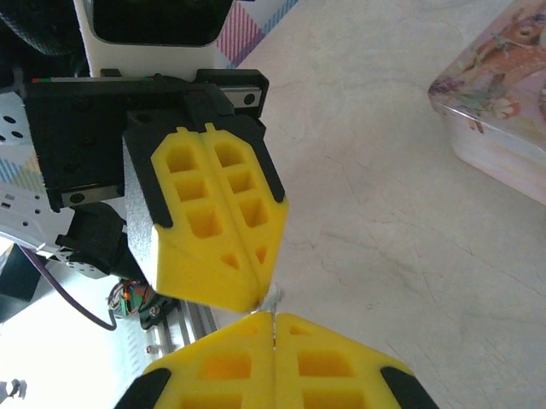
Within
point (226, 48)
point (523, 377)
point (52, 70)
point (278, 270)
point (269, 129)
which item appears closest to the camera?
point (52, 70)

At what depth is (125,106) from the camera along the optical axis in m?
0.12

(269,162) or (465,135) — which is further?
(465,135)

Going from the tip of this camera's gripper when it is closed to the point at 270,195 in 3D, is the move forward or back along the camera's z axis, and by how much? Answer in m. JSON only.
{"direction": "forward", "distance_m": 0.029}

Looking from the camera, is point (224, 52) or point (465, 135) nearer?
point (465, 135)

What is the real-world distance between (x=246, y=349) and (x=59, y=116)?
0.10 metres

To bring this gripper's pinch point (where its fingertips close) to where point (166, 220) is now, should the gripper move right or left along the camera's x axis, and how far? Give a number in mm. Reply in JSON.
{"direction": "left", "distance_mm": 32}

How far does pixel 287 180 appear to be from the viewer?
42.7 cm

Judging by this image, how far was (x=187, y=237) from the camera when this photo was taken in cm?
10.2

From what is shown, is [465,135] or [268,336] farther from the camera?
[465,135]

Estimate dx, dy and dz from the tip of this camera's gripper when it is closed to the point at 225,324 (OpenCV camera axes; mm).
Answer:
(-52, 102, 294)

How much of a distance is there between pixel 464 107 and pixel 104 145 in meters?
0.23

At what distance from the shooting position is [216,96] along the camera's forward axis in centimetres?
13.5

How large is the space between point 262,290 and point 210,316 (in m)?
0.33

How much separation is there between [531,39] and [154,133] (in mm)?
253

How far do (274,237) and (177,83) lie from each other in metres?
0.07

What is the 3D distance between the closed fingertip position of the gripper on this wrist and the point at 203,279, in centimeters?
2.8

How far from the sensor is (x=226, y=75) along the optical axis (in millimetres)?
152

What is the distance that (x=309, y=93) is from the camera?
1.563 feet

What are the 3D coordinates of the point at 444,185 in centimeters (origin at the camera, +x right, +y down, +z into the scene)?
(16.0, -1.9, 30.2)

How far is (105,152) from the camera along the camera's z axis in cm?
13.2

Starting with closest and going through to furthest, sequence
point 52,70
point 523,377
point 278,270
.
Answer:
1. point 52,70
2. point 523,377
3. point 278,270

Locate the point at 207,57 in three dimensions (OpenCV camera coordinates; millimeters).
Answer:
(-26, -62, 140)

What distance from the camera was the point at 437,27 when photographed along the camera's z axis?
386mm

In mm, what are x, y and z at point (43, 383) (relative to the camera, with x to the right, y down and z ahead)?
(-392, 308, 576)

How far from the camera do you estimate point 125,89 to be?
0.396 ft

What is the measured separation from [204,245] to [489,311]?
0.780 feet
